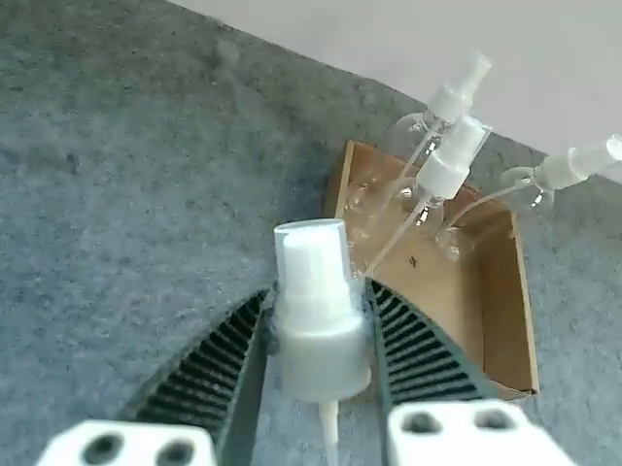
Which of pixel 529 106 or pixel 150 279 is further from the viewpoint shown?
pixel 529 106

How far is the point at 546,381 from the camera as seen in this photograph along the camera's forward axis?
0.329 m

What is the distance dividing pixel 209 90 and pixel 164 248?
15.1cm

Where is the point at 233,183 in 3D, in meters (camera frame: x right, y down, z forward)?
(-0.056, -0.035, 0.318)

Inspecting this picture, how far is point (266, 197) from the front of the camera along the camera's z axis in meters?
0.322

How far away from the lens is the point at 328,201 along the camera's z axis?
12.81 inches

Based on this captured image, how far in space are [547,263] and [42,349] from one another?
1.301ft

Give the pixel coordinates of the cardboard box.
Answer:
(457, 311)

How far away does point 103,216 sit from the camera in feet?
0.879

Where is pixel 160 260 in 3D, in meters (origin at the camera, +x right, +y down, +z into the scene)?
(-0.091, 0.018, 0.267)

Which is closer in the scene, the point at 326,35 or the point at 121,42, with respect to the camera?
the point at 121,42

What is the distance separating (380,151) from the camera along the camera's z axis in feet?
1.036

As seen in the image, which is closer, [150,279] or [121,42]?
[150,279]

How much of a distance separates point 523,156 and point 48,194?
454mm

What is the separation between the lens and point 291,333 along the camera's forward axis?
0.117m

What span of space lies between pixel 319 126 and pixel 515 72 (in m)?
0.215

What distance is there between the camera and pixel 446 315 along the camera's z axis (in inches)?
12.86

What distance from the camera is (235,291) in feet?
0.900
